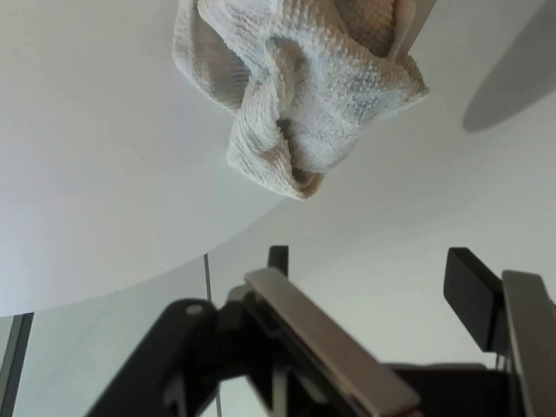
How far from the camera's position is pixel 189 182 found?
16.87 inches

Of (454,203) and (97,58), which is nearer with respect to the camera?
(97,58)

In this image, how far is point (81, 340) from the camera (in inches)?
46.60

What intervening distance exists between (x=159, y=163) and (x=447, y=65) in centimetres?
34.6

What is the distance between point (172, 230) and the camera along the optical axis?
47.7 centimetres

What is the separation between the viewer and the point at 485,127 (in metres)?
0.48

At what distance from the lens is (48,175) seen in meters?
0.39

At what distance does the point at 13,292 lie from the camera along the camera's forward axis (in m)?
0.53

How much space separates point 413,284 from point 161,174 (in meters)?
0.35

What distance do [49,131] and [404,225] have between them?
428 millimetres

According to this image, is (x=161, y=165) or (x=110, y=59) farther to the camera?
(x=161, y=165)

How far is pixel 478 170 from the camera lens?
0.49 meters

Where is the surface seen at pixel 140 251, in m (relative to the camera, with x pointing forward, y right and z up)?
(0.498, -0.159, -0.050)

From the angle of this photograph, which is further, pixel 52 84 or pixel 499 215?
pixel 499 215

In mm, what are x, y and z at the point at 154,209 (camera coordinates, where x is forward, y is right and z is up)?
(445, -127, -1)

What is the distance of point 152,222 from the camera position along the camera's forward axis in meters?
0.46

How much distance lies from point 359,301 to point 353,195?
160 millimetres
